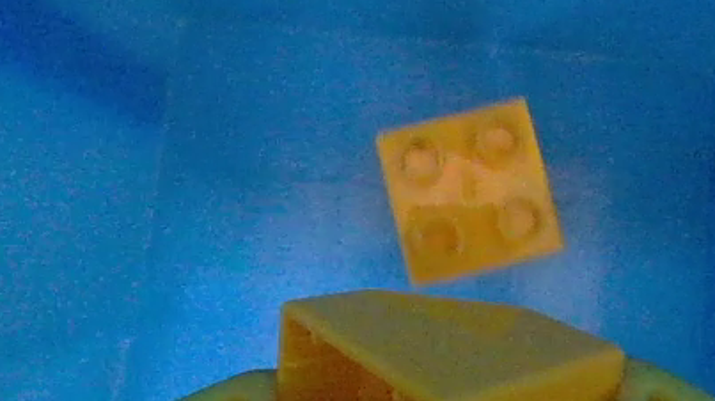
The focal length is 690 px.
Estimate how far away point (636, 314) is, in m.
0.15
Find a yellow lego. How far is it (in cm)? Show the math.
Location: (467, 178)
Endpoints: (450, 116), (488, 268)
Span in the image = √((488 - 450)² + (268 - 116)²) = 157 px
Real span ≈ 3.0 cm
Distance from the camera = focal length · real span / span in the image = 690 · 3.0 / 157 = 13.2 cm
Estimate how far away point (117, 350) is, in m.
0.15
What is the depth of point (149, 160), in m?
0.15
